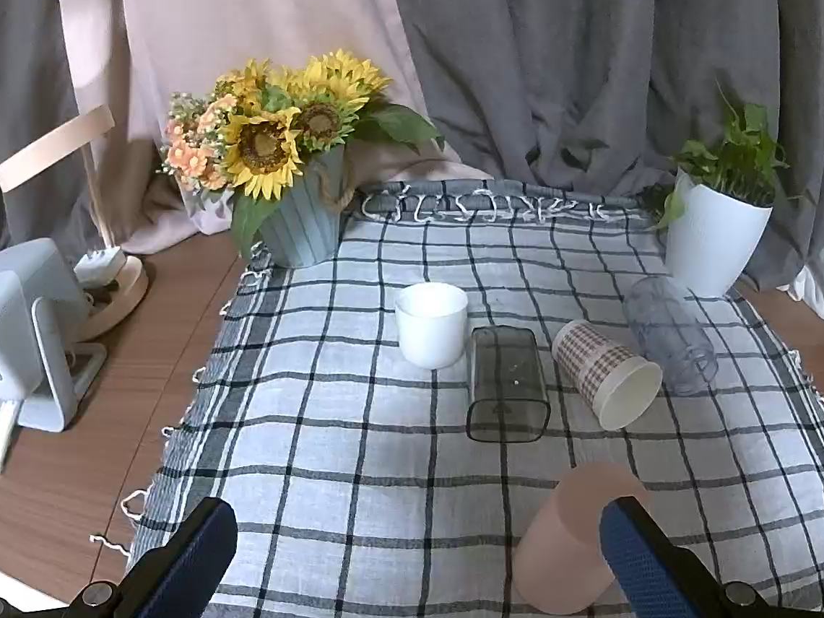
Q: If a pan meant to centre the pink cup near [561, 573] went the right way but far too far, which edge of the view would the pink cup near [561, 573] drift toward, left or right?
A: left
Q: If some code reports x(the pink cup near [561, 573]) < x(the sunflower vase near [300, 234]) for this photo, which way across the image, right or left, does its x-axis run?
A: left
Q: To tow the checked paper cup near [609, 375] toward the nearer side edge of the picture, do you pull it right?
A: yes
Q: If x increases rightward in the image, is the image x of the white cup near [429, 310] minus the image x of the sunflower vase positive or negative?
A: positive
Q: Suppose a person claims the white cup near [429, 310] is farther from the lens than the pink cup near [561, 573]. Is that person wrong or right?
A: right
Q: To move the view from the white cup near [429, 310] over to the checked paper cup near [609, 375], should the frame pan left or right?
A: right
